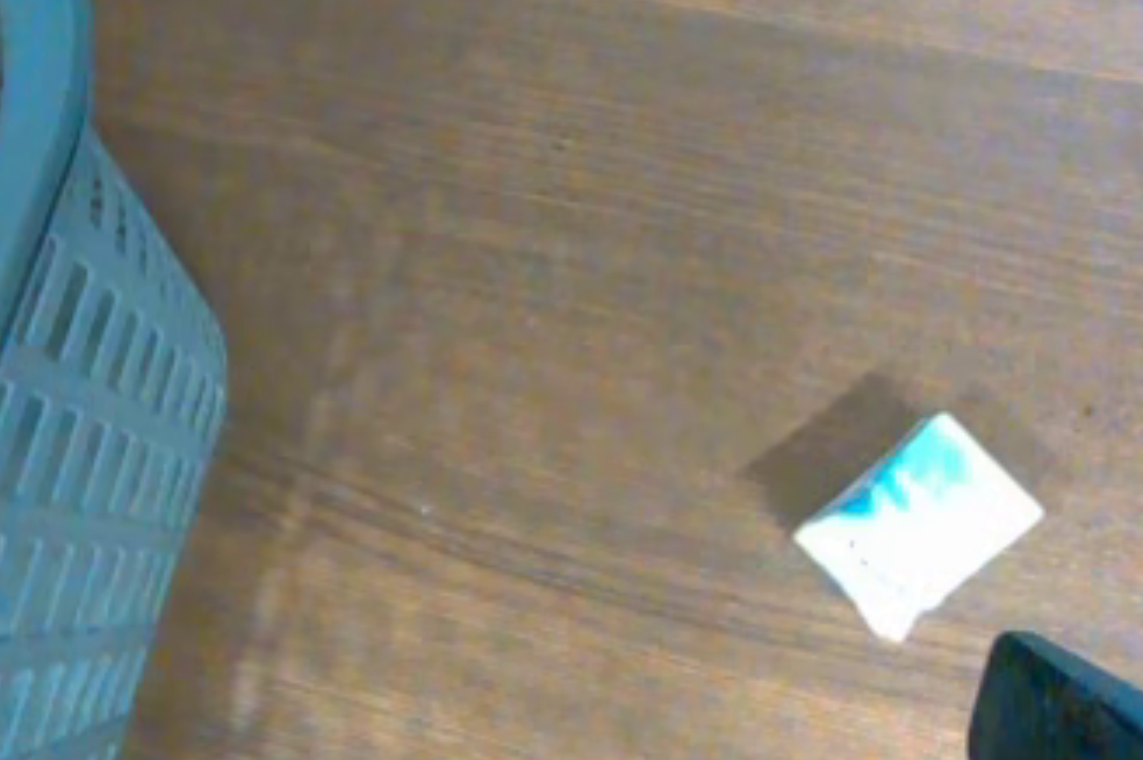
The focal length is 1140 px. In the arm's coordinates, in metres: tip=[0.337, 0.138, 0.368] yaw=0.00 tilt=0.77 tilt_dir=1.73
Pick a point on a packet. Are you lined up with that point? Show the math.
Packet: pixel (918, 514)
Spot straight below the gripper: (565, 667)
Offset right in the image ~ 0.134 m
Offset up in the image ~ 0.056 m
Image right, in the arm's axes = (cos(yaw), sin(yaw)) = (cos(0.00), sin(0.00)) = (1.000, 0.000)
Image up, in the arm's axes = (-sin(yaw), cos(yaw)) = (0.000, 1.000)
Move = offset right * image right + offset up * image up = 0.134 * (1.000, 0.000) + 0.056 * (0.000, 1.000) = (0.134, 0.056) m
New position = tip + move = (0.337, 0.138) + (0.134, 0.056) = (0.471, 0.194) m
Distance to move = sqrt(0.134**2 + 0.056**2) = 0.145 m
Lined up (within 0.02 m)? 0.145 >= 0.02, so no
